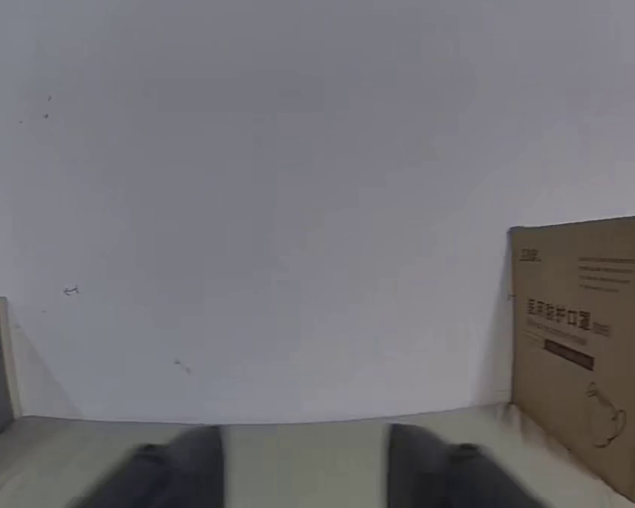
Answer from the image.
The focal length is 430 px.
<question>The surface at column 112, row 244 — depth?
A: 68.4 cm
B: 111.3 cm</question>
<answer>B</answer>
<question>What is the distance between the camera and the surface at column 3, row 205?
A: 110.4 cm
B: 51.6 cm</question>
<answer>A</answer>
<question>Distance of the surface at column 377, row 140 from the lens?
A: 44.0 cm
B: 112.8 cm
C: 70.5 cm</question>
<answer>B</answer>
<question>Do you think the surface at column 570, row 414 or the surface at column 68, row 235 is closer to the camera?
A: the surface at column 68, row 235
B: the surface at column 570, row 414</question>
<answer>B</answer>
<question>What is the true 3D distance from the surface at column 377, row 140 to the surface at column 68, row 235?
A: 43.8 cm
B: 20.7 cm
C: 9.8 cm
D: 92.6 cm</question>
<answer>D</answer>
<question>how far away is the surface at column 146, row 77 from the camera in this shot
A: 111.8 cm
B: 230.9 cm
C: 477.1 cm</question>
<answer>A</answer>
